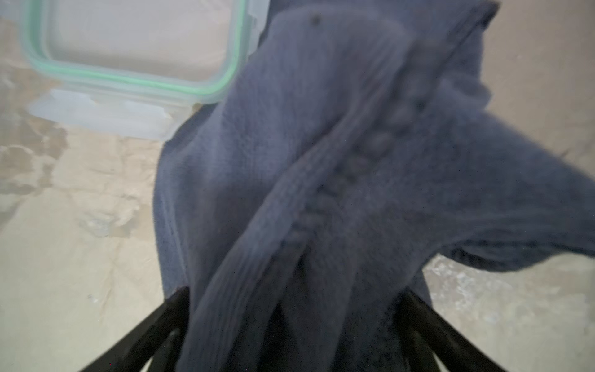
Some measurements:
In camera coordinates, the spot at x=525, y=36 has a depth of 102 millimeters.
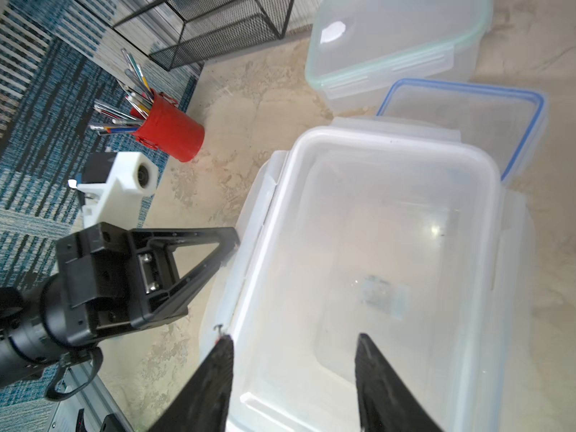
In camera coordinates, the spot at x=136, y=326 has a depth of 172 millimeters.
